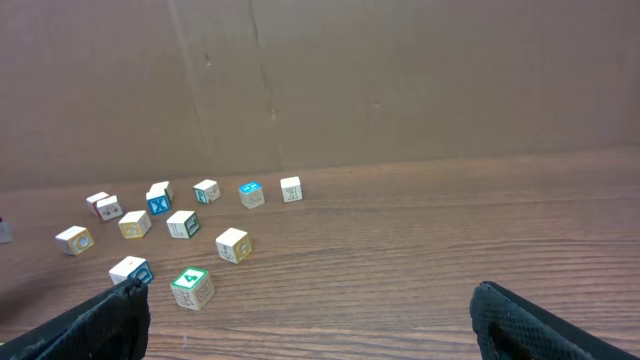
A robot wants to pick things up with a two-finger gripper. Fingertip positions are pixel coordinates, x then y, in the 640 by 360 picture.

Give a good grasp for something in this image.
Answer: [[214, 269], [253, 235]]

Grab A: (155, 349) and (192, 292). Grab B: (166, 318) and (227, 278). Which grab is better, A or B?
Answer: B

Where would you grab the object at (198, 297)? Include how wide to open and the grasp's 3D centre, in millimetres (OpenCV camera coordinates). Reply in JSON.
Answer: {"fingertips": [[180, 320], [213, 272]], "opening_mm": 70, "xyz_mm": [-130, 126, 354]}

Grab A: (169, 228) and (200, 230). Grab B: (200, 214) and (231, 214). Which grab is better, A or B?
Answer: A

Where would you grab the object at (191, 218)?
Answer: [[163, 228], [210, 227]]

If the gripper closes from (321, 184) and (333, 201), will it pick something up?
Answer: No

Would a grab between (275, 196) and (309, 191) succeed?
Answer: Yes

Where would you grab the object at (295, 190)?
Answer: [[277, 197], [307, 191]]

